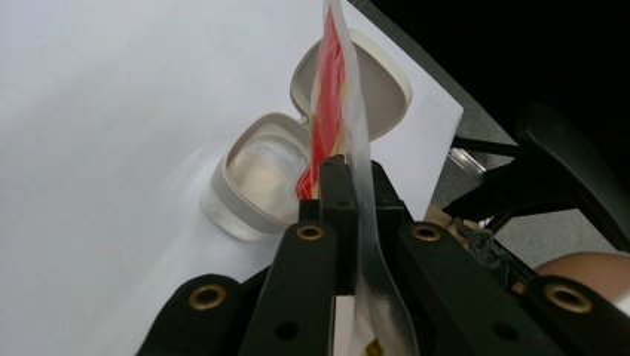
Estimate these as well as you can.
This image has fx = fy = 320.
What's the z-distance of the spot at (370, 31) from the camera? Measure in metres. That's 0.454 m.
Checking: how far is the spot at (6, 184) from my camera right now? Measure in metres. Somewhere near 0.235 m.
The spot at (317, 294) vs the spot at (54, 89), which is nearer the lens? Going with the spot at (317, 294).
